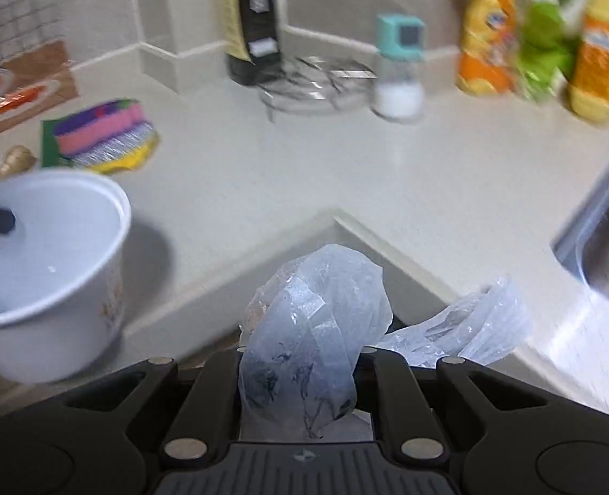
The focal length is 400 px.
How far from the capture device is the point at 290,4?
0.564 meters

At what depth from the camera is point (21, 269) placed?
0.727 ft

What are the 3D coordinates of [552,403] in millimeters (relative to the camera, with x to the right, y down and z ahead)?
(49, 31, 64)

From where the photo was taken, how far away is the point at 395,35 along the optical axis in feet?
1.207

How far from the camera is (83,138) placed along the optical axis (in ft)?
1.300

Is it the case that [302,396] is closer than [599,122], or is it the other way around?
[302,396]

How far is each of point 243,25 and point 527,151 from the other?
0.392 meters

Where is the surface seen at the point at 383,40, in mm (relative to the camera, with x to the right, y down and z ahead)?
(85, -220, 381)

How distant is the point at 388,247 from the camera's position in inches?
10.97

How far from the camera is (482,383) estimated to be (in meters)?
0.079

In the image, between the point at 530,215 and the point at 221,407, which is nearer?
the point at 221,407

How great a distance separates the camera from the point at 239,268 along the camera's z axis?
27.5 centimetres

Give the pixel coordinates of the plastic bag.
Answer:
(316, 318)

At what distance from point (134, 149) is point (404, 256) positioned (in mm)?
305

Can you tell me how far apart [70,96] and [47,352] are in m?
0.627

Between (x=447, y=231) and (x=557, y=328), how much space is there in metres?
0.114

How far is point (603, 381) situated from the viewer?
18.1cm

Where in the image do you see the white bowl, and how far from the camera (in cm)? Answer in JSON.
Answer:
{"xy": [26, 270], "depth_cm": 22.4}

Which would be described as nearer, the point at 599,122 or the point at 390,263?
the point at 390,263
